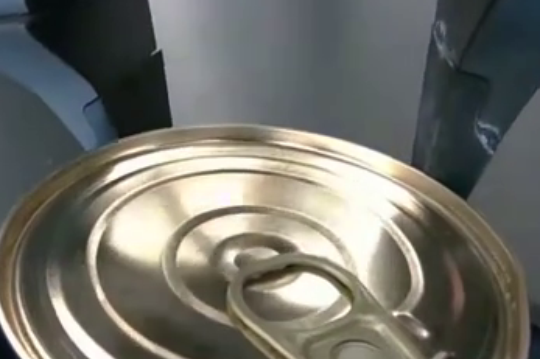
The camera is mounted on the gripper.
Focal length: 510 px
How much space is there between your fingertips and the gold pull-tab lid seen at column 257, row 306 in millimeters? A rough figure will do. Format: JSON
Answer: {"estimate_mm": 30}
